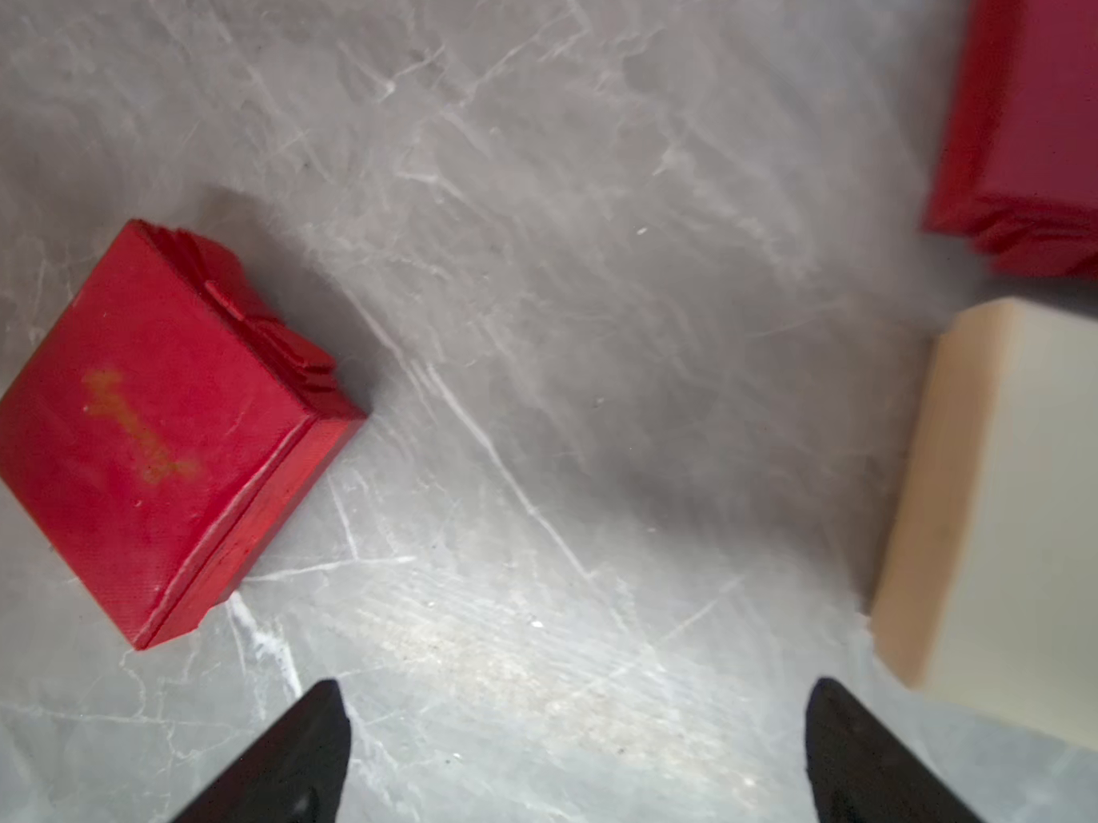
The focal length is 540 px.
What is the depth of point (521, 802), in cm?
17.3
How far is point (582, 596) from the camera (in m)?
0.171
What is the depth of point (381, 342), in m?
0.184
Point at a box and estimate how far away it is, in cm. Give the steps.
Position in the image: (172, 419)
Opposite edges: (64, 558), (261, 301)
Size in pixels = √((261 − 64)² + (558 − 301)²) = 324 px
True size ≈ 9.2 cm
Depth = focal length × true size / size in pixels = 540 × 9.2 / 324 = 15.3 cm
